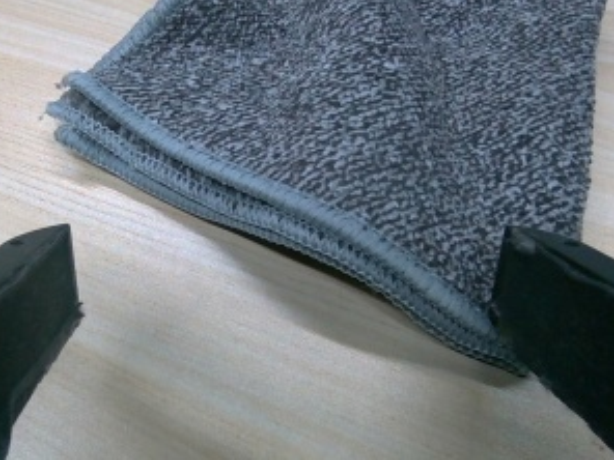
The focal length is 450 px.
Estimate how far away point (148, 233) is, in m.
0.13
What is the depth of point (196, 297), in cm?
11.5
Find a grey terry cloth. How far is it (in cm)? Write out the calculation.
Location: (345, 102)
Edge pixels: (157, 7), (585, 175)
Span in the image = √((585 - 157)² + (175 - 7)²) = 460 px
True span ≈ 12.5 cm
Distance from the camera = focal length · true span / span in the image = 450 · 12.5 / 460 = 12.2 cm
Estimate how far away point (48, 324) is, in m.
0.07
